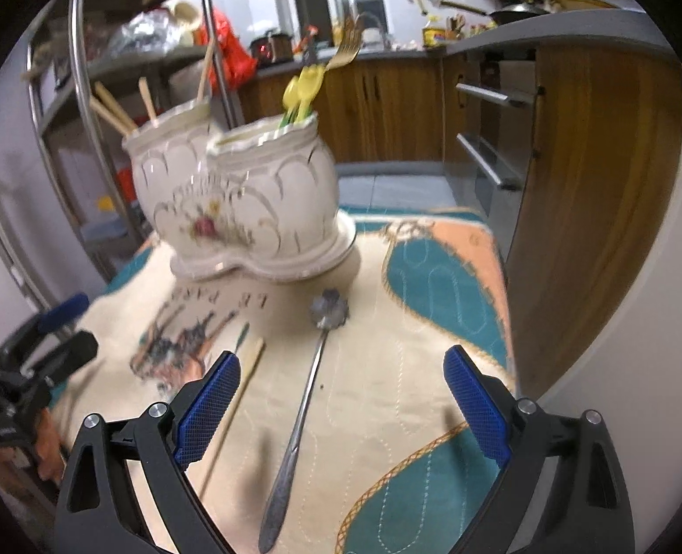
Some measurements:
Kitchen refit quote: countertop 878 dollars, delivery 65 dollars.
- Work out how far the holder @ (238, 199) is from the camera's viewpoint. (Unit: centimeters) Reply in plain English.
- Close to 15.3 centimeters.
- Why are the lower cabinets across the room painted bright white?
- They aren't white; the lower cabinets are brown with a wood look.
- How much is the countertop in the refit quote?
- 878 dollars
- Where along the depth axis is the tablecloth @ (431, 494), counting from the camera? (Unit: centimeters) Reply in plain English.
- Depth: 9.1 centimeters.
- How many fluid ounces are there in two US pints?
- 32 fluid ounces
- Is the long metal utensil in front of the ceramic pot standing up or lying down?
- It is lying down flat on the cloth.
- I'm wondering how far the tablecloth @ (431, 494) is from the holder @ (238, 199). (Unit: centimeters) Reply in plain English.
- About 19.3 centimeters, straight-line.
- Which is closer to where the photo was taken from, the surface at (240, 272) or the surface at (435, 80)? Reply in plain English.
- The surface at (240, 272), it seems.
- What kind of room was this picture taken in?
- A kitchen
